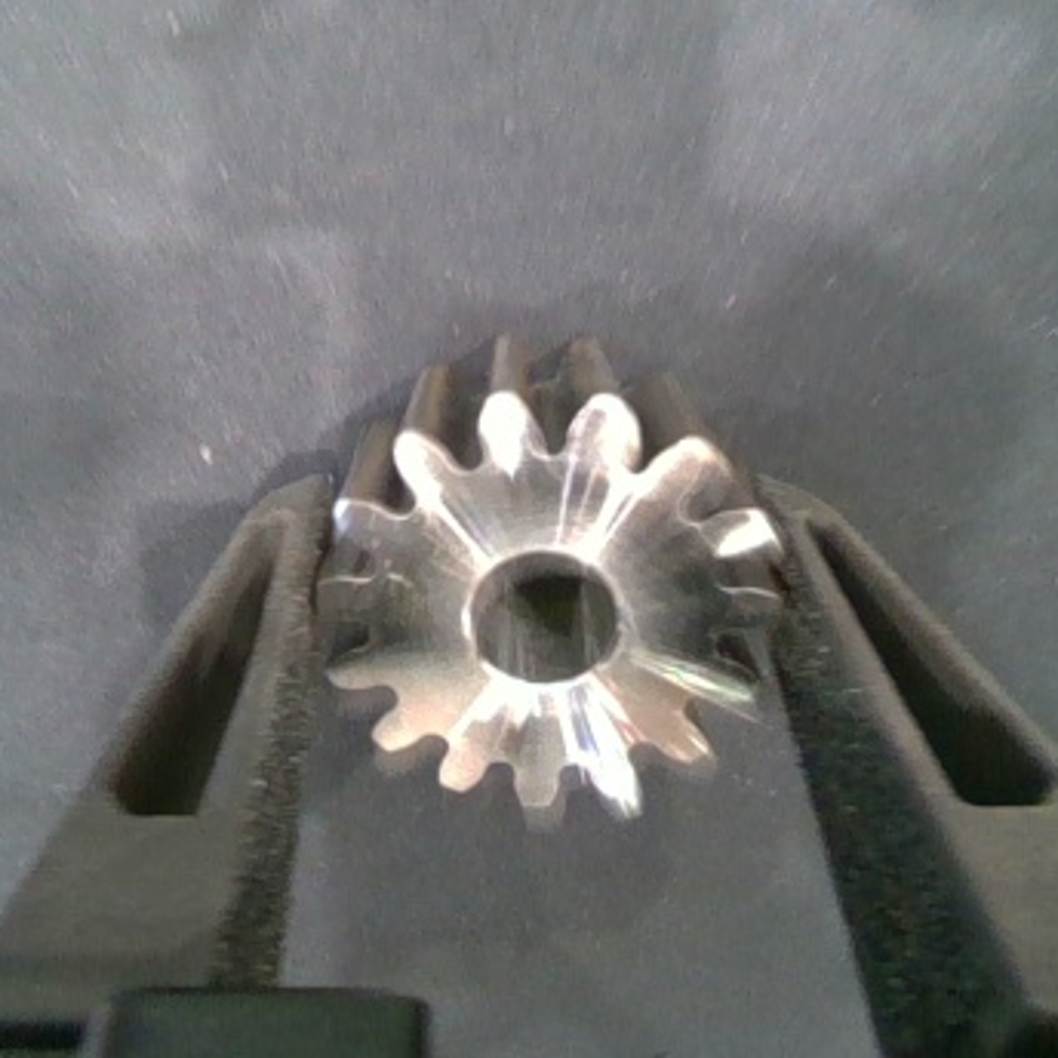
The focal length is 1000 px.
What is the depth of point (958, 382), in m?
0.123
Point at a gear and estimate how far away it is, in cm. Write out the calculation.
Pixel: (548, 598)
Opposite edges: (364, 441), (692, 719)
Apparent size = sqrt((692 - 364)^2 + (719 - 441)^2) = 430 px
Real size ≈ 4.8 cm
Depth = focal length * real size / apparent size = 1000 * 4.8 / 430 = 11.2 cm
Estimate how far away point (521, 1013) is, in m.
0.171
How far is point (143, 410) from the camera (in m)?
0.133
